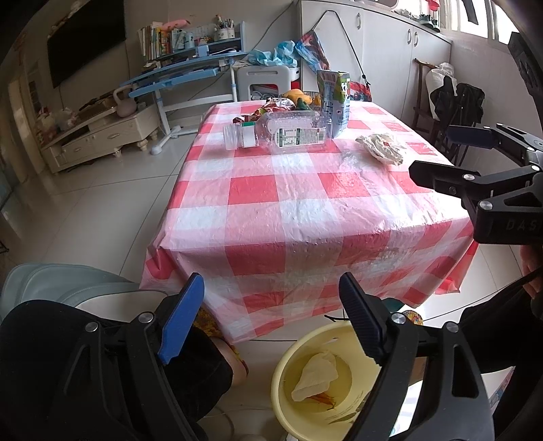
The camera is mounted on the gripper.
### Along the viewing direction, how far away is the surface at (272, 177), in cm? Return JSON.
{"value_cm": 26}

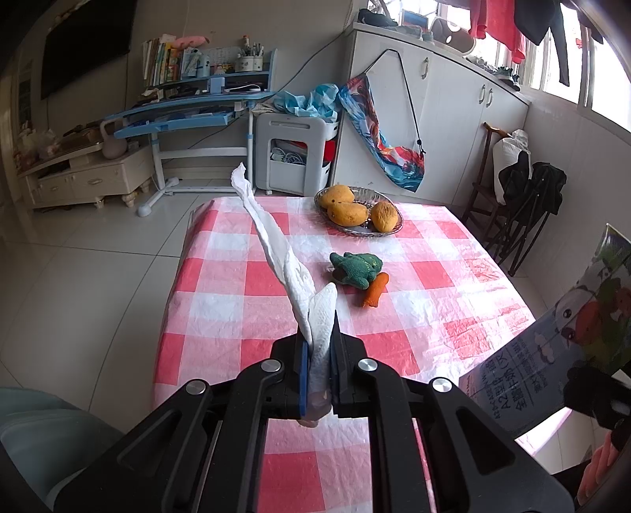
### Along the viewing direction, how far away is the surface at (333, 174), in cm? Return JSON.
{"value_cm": 126}

